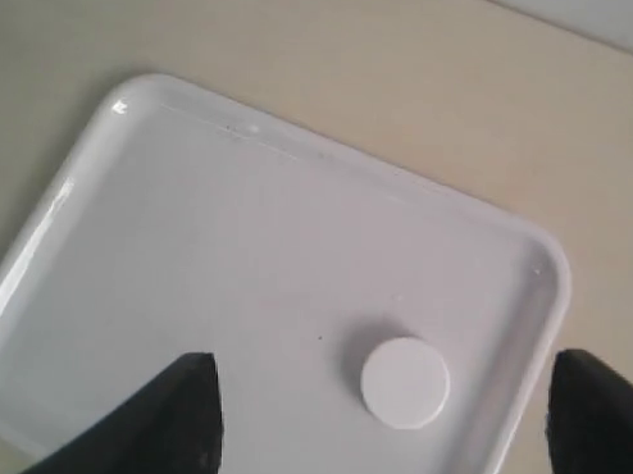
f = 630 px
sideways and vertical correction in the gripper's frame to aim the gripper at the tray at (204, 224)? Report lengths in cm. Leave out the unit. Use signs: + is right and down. (-8.9, 4.1)
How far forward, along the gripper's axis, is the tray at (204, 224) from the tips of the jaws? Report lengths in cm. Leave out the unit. 20.2
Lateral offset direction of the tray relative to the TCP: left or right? left
